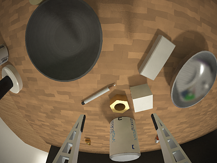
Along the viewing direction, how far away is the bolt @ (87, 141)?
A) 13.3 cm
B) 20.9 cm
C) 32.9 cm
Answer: C)
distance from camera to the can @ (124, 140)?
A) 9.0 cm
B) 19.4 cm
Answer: B)
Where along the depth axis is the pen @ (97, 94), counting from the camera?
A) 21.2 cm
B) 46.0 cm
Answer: A)
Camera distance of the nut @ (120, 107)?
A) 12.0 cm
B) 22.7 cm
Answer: B)
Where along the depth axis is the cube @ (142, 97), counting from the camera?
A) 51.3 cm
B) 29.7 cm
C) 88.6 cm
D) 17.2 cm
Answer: D)
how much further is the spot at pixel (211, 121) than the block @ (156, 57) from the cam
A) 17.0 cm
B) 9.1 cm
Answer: A)
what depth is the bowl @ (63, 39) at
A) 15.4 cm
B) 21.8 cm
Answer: A)
